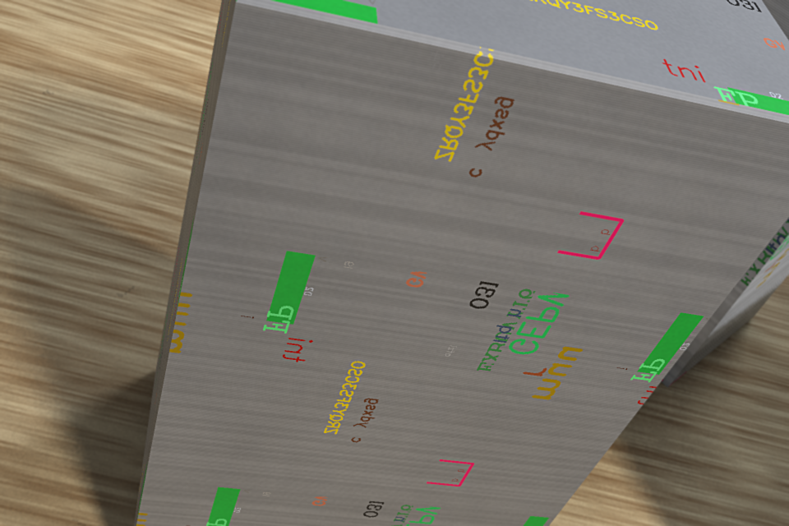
Input: Point (202, 514) and point (683, 404): which one is nearer to the camera? Tell me briefly.
Output: I'd say point (202, 514).
Input: Find the depth of point (116, 348). (Unit: inches) Tell me briefly.
Output: Roughly 10.3 inches from the viewpoint.
Input: How far away from the viewer does point (570, 371) sit, in inches? Tell me briefly.
Output: It's about 6.8 inches away.
Input: how far behind point (329, 205), depth-wise, is point (4, 306), in inches? Tell me briefly.
Output: 4.8 inches behind.
Input: Point (283, 42) — depth, in inches? Tell me briefly.
Output: Roughly 4.7 inches from the viewpoint.
